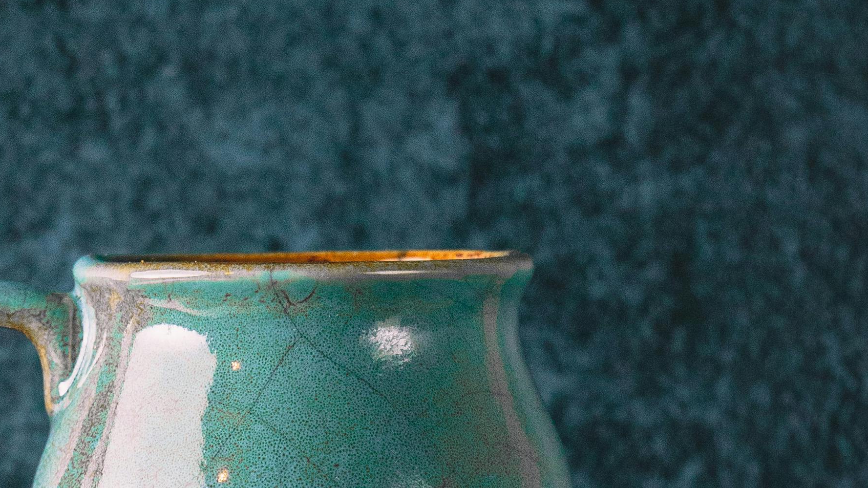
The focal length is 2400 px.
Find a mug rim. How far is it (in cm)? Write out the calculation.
Position in the image: (303, 260)
Edge pixels: (76, 263), (526, 257)
Size in pixels = sqrt((526 - 76)^2 + (263 - 257)^2) = 450 px
Real size ≈ 7.2 cm
Distance from the camera = focal length * real size / size in pixels = 2400 * 7.2 / 450 = 38.4 cm
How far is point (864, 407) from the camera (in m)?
0.53
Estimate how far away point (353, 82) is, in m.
0.53
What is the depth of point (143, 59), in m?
0.53
